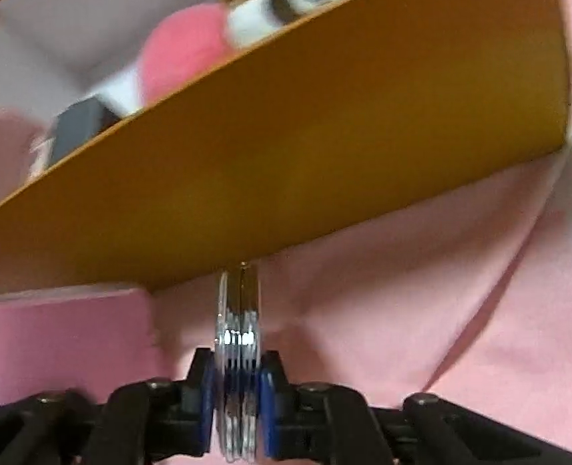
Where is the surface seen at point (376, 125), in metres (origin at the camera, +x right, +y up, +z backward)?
(0.030, 0.035, -0.161)

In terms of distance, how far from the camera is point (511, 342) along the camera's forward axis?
0.18 metres

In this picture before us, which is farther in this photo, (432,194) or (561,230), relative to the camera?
(432,194)

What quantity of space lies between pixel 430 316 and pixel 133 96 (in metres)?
0.25

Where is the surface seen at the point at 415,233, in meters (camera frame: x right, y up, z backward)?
(0.056, 0.000, -0.213)

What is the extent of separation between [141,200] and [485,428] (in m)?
0.14

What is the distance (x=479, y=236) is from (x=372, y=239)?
49 mm

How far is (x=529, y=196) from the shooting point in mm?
191

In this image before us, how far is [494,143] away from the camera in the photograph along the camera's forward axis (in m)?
0.18

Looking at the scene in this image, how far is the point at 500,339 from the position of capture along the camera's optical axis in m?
0.19

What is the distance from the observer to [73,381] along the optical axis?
0.18m

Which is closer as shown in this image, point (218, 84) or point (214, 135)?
point (218, 84)

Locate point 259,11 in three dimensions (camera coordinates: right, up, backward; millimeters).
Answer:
(-10, 102, -215)

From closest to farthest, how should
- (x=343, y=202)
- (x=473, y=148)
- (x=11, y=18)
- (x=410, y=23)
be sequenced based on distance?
(x=410, y=23)
(x=473, y=148)
(x=343, y=202)
(x=11, y=18)

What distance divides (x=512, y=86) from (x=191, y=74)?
0.15 m

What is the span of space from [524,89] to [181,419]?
0.14m

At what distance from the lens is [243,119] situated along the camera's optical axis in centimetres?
14.9

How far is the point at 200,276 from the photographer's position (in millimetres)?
258

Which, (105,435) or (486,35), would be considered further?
(486,35)

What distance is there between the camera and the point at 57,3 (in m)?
0.32

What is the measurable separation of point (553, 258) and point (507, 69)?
3.28 inches

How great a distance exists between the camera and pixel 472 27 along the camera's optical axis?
0.12 m

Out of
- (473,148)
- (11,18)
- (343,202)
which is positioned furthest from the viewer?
(11,18)
